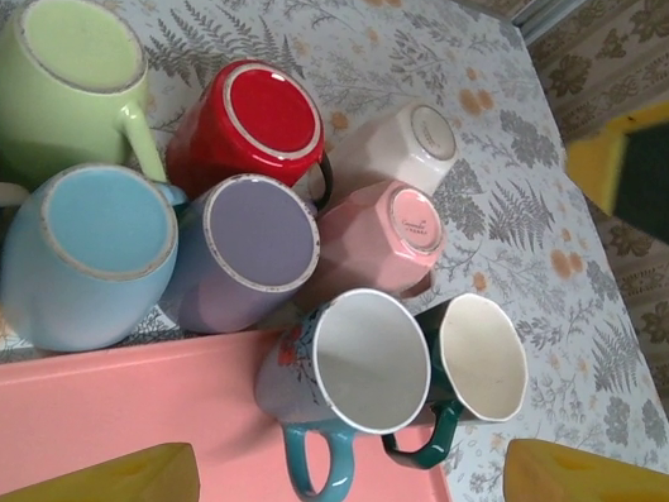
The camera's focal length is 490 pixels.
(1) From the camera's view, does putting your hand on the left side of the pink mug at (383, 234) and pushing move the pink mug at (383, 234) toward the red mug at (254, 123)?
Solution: No.
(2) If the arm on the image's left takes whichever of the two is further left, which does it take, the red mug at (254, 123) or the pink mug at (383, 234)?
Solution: The red mug.
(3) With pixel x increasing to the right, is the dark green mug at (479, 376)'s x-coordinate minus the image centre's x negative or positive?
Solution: Positive.
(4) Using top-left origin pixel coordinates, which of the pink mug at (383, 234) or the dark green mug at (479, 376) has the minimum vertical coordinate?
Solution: The pink mug.
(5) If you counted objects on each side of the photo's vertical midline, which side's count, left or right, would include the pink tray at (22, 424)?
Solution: Left.
